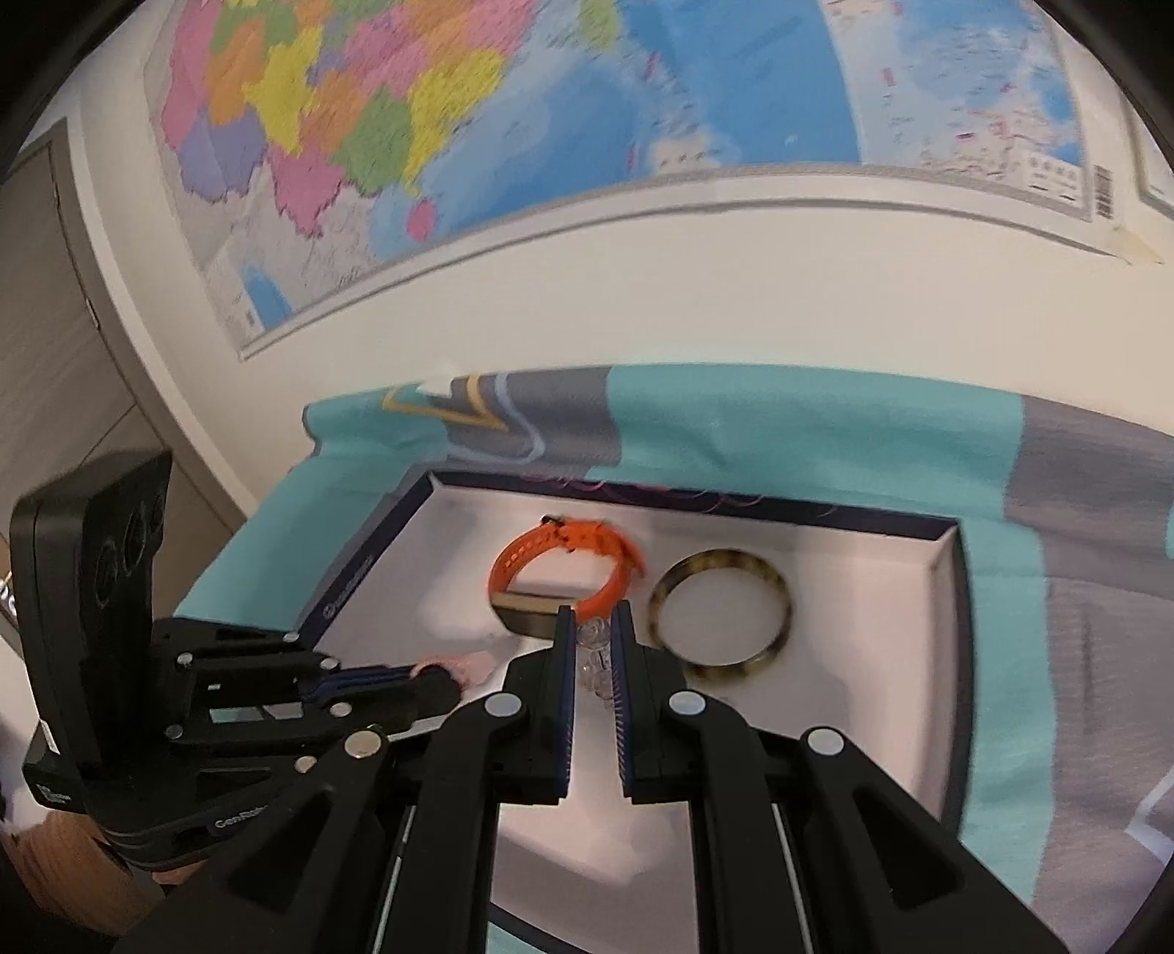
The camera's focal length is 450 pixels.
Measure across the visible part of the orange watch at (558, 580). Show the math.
Real size: about 6.7 cm
Opposite edges: (503, 622), (621, 534)
Size in the image = sqrt((621 - 503)^2 + (622 - 534)^2) = 147 px
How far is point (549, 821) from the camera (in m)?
0.137
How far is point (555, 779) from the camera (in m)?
0.062
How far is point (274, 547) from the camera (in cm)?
33.9
